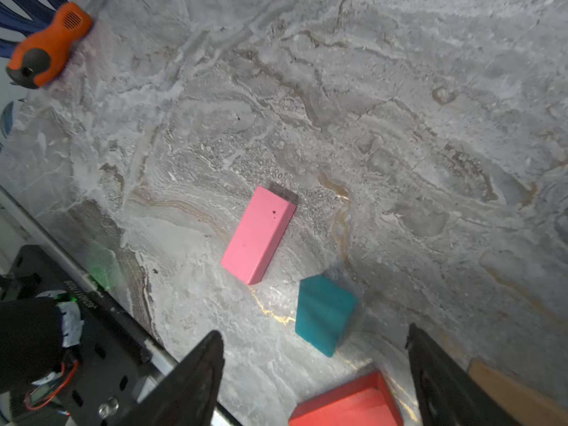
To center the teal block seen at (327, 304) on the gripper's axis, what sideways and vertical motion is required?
Right by 0.2 inches, down by 1.0 inches
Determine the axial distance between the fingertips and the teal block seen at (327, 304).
Approximately 1.7 inches
